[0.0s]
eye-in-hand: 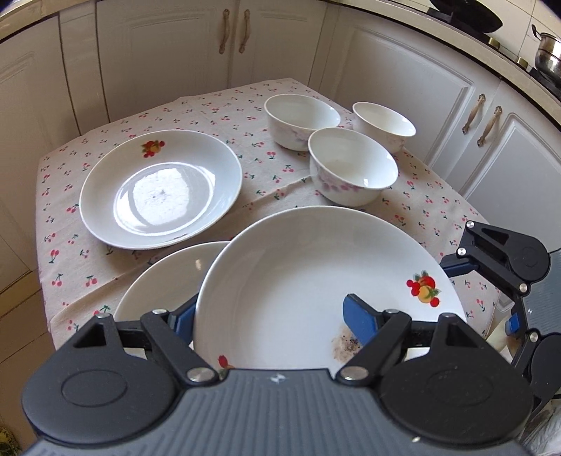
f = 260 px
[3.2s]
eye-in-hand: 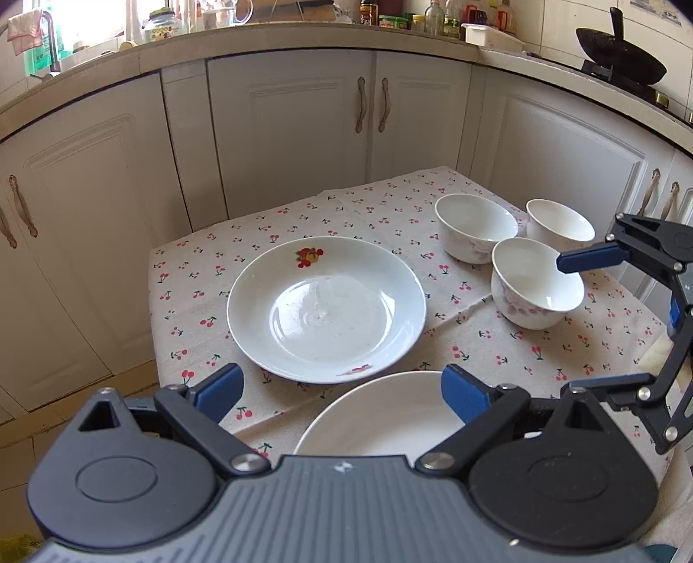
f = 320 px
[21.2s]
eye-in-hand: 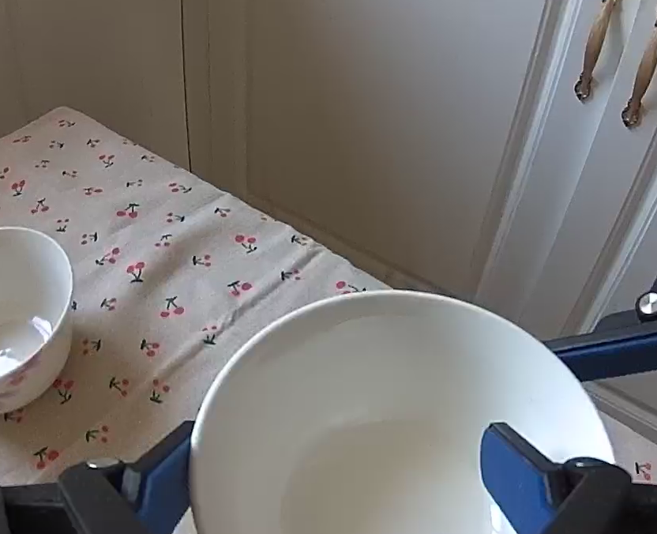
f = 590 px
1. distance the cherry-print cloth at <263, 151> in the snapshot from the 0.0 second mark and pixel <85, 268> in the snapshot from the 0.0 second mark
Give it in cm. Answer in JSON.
{"result_cm": 26.4}
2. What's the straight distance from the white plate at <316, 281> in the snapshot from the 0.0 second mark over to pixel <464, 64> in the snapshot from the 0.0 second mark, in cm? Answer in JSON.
{"result_cm": 75.7}
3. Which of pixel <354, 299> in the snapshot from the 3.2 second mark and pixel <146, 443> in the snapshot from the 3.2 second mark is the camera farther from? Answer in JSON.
{"result": "pixel <354, 299> in the snapshot from the 3.2 second mark"}
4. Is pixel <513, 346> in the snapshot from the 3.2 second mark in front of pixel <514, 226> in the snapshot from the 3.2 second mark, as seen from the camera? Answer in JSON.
{"result": true}
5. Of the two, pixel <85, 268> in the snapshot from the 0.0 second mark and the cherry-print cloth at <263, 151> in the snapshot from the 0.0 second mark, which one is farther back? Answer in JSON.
{"result": "cherry-print cloth at <263, 151> in the snapshot from the 0.0 second mark"}
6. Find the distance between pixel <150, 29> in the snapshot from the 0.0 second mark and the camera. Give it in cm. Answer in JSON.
{"result_cm": 41.8}
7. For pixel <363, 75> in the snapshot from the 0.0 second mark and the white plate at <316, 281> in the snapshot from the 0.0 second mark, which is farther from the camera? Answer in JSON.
{"result": "pixel <363, 75> in the snapshot from the 0.0 second mark"}
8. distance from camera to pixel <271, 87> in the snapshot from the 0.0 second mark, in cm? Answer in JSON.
{"result_cm": 48.4}
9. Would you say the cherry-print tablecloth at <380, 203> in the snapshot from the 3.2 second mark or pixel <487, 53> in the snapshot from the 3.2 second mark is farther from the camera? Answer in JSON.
{"result": "pixel <487, 53> in the snapshot from the 3.2 second mark"}
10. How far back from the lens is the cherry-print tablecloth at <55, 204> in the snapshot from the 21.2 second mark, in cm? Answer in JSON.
{"result_cm": 39.4}
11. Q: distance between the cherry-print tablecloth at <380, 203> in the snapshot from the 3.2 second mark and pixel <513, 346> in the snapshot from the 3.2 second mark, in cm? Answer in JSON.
{"result_cm": 28.8}
